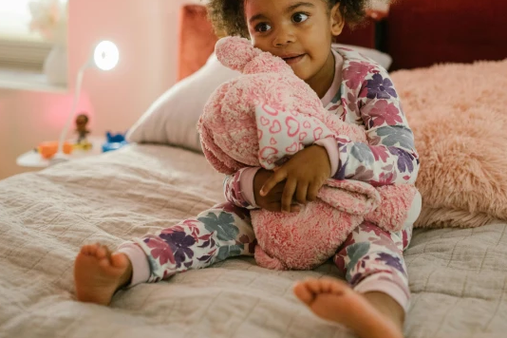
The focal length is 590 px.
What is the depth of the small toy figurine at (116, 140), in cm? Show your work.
Opposite edges: (103, 143), (128, 143)
True span ≈ 9.2 cm
Span in pixels = 128 - 103 = 25 px
Distance = focal length × true span / span in pixels = 590 × 9.2 / 25 = 217.1 cm
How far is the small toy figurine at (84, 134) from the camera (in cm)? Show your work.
Opposite edges: (83, 112), (83, 150)
True span ≈ 14.3 cm
Span in pixels = 150 - 112 = 38 px
Distance = focal length × true span / span in pixels = 590 × 14.3 / 38 = 222.0 cm
